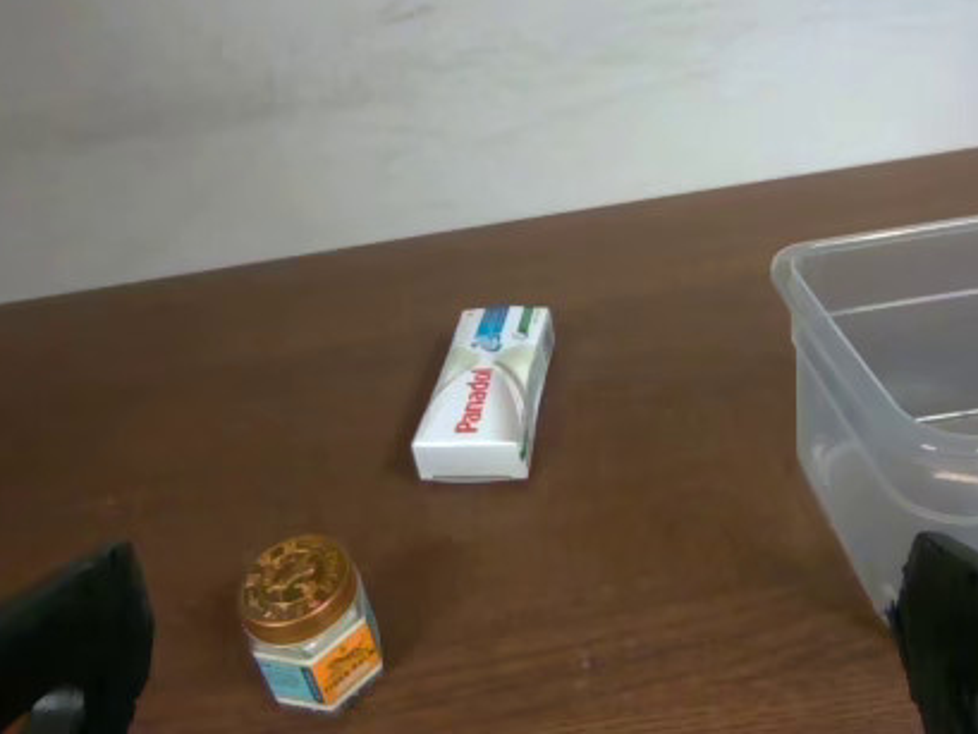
(1) If the camera panned left, would the jar's distance from the centre of the view grow?
[1] yes
[2] no
Solution: 2
(2) If the jar were dragged vertically to the bottom of the photo, would the bottom-right quarter contain it?
[1] yes
[2] no
Solution: 2
